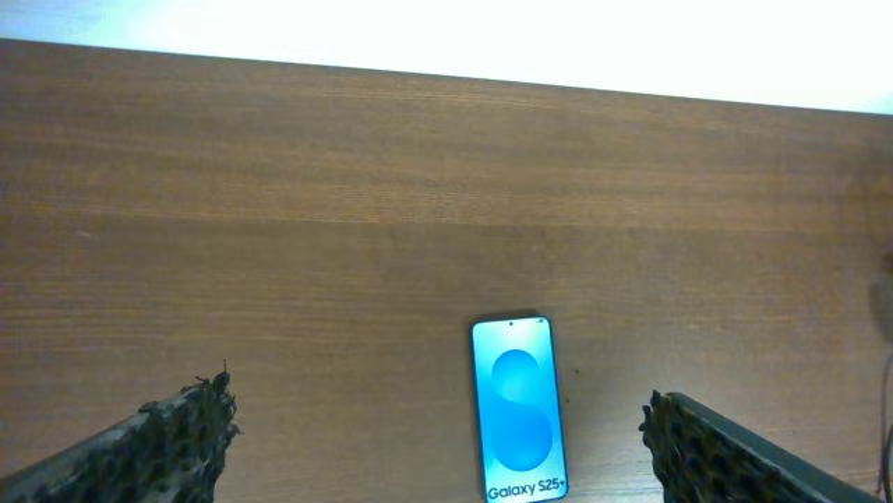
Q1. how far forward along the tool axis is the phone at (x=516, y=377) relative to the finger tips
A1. Looks like 24.0 centimeters.

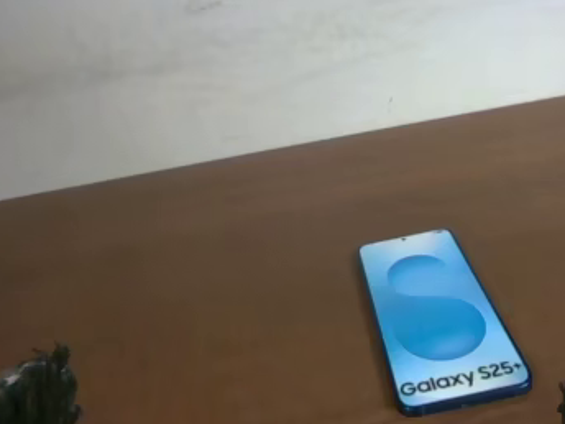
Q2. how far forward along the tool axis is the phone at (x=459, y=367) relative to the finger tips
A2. Looks like 16.1 centimeters.

